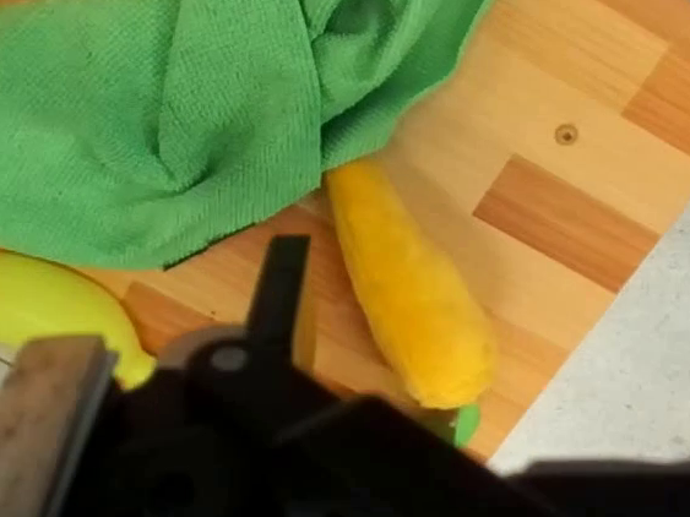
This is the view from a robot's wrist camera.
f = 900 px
From end to end, how long is the carrot plushie @ (411, 287)?
(A) 175 mm (B) 321 mm (C) 95 mm
Answer: C
What depth does the camera see the yellow squash-like toy @ (23, 300) at?
(A) 556 mm (B) 334 mm (C) 928 mm (D) 1547 mm
Answer: B
Can you tell whether the carrot plushie @ (411, 287) is broader than 24 mm?
(A) Yes (B) No
Answer: A
What's the depth of the carrot plushie @ (411, 287) in this frame?
(A) 149 mm (B) 315 mm
Answer: B
